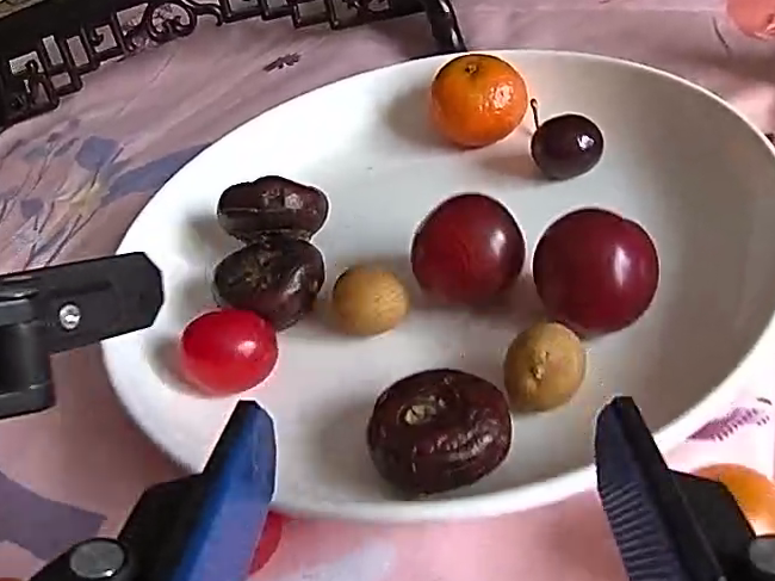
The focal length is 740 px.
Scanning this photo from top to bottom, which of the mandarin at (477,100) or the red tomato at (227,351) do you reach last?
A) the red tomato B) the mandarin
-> A)
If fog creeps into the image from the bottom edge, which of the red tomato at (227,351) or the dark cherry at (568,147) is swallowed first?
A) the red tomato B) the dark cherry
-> A)
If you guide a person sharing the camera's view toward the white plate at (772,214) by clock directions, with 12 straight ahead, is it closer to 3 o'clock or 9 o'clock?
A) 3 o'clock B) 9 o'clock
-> A)
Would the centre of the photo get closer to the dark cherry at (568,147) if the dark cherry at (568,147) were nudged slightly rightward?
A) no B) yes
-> A)
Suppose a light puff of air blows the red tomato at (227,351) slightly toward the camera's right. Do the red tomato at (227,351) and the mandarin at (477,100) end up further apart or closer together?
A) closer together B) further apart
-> A)
